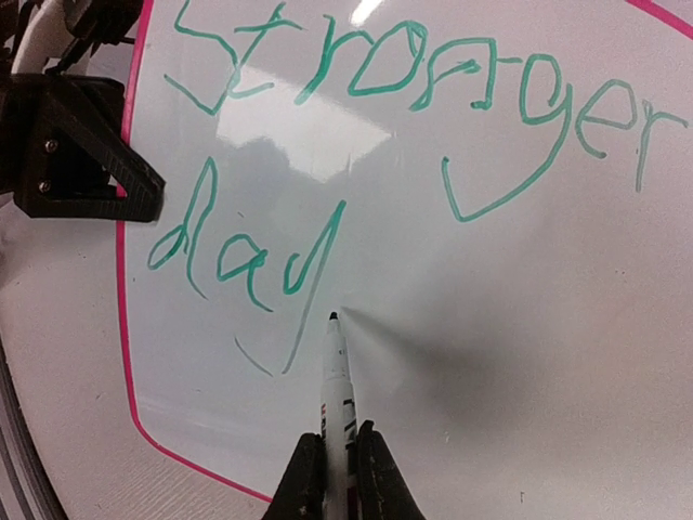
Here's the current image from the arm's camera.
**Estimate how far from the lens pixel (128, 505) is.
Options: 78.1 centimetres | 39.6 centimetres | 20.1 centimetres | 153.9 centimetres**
20.1 centimetres

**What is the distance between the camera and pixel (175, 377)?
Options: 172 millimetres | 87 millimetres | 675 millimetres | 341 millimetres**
172 millimetres

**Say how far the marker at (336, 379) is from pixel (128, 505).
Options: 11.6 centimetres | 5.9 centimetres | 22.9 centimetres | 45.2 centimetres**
22.9 centimetres

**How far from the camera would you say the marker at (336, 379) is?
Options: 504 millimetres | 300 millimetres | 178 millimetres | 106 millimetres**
106 millimetres

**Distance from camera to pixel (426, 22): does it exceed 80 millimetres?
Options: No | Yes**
Yes

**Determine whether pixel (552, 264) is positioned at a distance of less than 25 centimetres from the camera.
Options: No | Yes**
Yes

